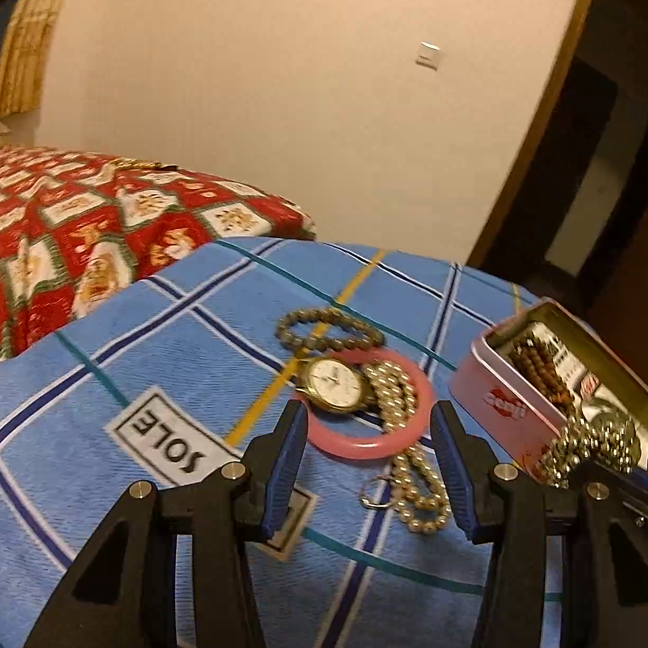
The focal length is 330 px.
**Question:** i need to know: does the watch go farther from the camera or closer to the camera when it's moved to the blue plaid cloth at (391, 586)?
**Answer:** closer

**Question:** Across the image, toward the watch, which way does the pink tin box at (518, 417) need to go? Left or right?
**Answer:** left

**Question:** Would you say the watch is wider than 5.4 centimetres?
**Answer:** no

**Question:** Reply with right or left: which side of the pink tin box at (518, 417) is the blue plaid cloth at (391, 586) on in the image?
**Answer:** left

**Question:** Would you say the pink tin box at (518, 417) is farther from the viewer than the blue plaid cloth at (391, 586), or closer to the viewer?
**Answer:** farther

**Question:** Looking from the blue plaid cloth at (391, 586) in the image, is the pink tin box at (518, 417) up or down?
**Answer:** up

